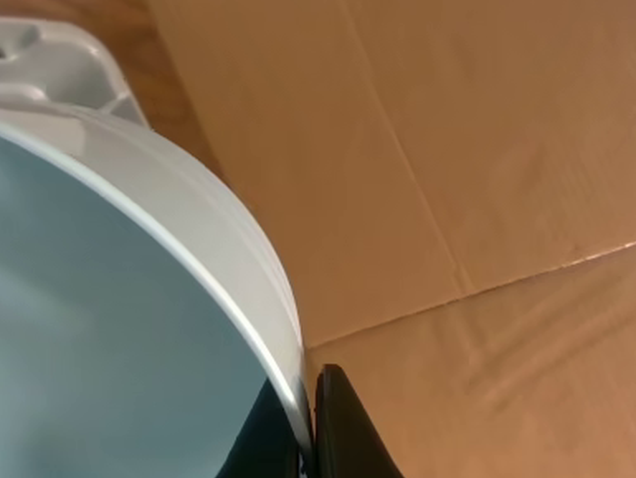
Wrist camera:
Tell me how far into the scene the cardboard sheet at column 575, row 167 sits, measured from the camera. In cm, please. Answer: 41.4 cm
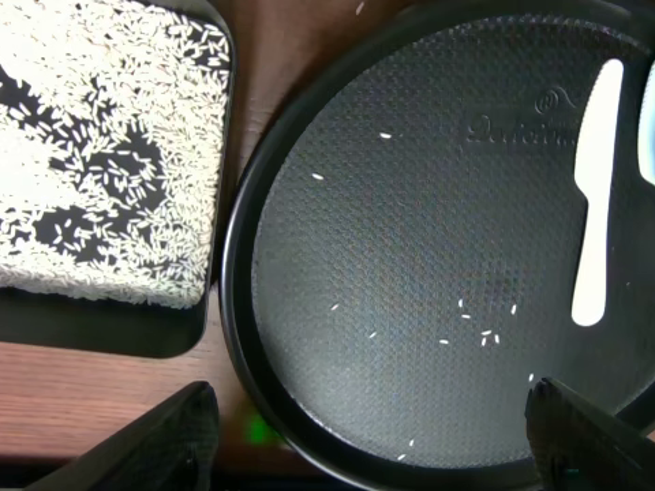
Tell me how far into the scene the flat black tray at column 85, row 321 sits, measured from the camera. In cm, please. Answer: 27.2 cm
